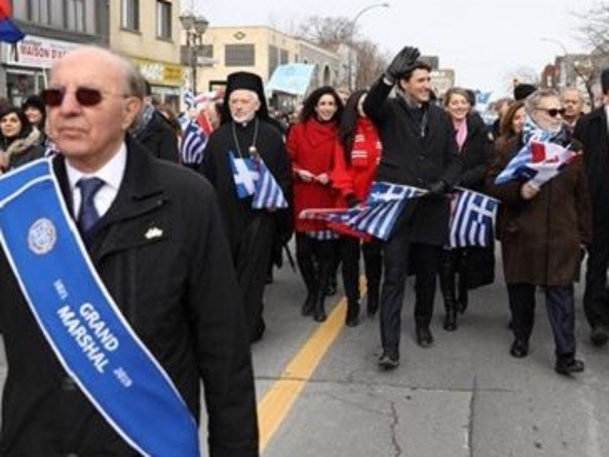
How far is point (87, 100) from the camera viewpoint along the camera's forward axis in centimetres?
223

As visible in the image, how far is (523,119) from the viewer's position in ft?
23.7

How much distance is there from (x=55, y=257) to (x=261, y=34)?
2627 inches

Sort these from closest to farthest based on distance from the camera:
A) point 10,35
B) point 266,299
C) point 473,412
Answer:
point 10,35, point 473,412, point 266,299

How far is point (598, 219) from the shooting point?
23.6ft

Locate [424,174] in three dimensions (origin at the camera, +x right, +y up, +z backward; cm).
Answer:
(85, 38, -645)

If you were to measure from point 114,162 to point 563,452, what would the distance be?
3.14 meters

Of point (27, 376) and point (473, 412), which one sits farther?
point (473, 412)

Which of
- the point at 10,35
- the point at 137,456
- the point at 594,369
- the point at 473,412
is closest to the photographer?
the point at 137,456

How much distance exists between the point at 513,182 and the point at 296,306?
9.11 feet

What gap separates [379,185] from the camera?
21.3 feet

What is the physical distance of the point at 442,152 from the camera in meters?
6.55

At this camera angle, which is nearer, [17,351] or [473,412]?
[17,351]

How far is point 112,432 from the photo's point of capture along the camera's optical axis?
2.27 metres

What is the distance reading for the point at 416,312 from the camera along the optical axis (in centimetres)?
689

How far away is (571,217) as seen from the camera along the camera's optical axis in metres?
6.13

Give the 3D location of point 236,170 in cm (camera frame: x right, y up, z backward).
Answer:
(-50, 42, -669)

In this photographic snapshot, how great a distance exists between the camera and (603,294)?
23.0 ft

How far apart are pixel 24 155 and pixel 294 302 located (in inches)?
110

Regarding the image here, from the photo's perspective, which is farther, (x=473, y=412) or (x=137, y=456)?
(x=473, y=412)

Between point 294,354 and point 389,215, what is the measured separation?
1.19m

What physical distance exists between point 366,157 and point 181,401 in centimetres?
500

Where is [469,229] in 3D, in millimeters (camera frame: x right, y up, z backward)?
(1350, -7, -7426)
